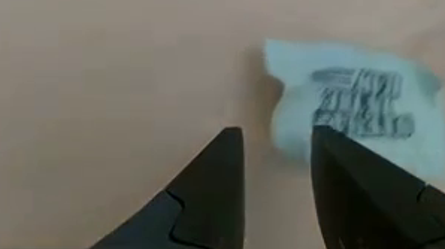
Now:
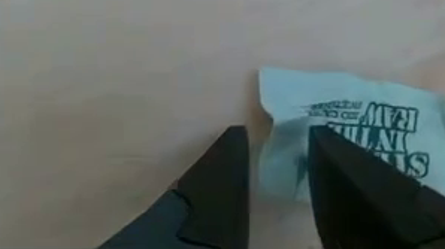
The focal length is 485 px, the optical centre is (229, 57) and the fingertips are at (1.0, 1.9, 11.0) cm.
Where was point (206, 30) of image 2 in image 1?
[215, 4]
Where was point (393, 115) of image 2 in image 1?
[381, 81]
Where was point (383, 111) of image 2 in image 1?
[372, 78]
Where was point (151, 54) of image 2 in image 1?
[163, 25]
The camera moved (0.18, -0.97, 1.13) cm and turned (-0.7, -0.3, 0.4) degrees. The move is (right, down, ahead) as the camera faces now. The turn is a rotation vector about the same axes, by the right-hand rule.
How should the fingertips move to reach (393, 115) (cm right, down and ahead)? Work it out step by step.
In image 1: (381, 81)
Lens distortion: small
Without the rotation = (381, 81) rotated by (0.7, 0.3, -0.4) degrees = (384, 74)
Parallax in y = 74 - 115 = -41 px
Pixels from centre = 74 - 57 = 17 px
Depth = (focal length · move down - pixels from centre · move ahead) / parallax = (485 · (-0.97) - 17 · 1.13) / (-41) = (-470.45 - 19.21) / (-41) = -489.66 / (-41) = 11.9 cm
Right of the camera = (x - centre x) · depth / focal length = (393 - 229) · 11.9 / 485 = 4.0 cm
Down from the camera = (y - centre y) · depth / focal length = (115 - 57) · 11.9 / 485 = 1.4 cm
From the fingertips = (right, down, depth) - fingertips = (4.0, 1.4, 11.9) - (1.0, 1.9, 11.0) = (3.0, -0.5, 0.9) cm
Between the fingers? maybe
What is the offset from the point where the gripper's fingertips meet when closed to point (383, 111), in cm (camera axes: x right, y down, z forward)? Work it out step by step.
In image 1: (372, 78)
Lens distortion: small
Without the rotation = (372, 78) rotated by (0.7, 0.3, -0.4) degrees = (375, 71)
Parallax in y = 71 - 111 = -40 px
Pixels from centre = 71 - 57 = 14 px
Depth = (focal length · move down - pixels from centre · move ahead) / parallax = (485 · (-0.97) - 14 · 1.13) / (-40) = (-470.45 - 15.82) / (-40) = -486.27 / (-40) = 12.2 cm
Right of the camera = (x - centre x) · depth / focal length = (383 - 229) · 12.2 / 485 = 3.9 cm
Down from the camera = (y - centre y) · depth / focal length = (111 - 57) · 12.2 / 485 = 1.4 cm
From the fingertips = (right, down, depth) - fingertips = (3.9, 1.4, 12.2) - (1.0, 1.9, 11.0) = (2.9, -0.5, 1.2) cm
Between the fingers? maybe
